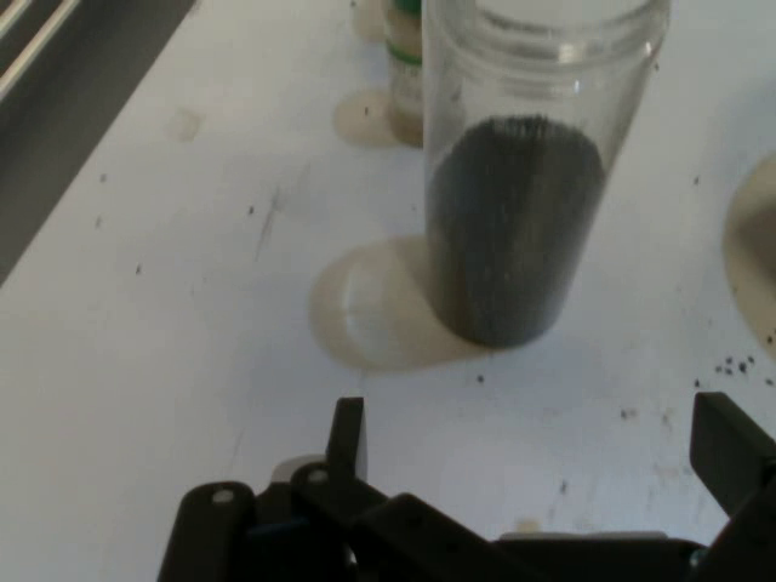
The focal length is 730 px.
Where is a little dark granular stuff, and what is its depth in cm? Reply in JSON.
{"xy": [513, 197], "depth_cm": 22.7}
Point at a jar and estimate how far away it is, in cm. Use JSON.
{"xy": [535, 87], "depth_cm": 18.7}
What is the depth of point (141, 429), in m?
0.320
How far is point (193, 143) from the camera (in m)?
0.391
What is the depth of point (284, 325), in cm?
33.8
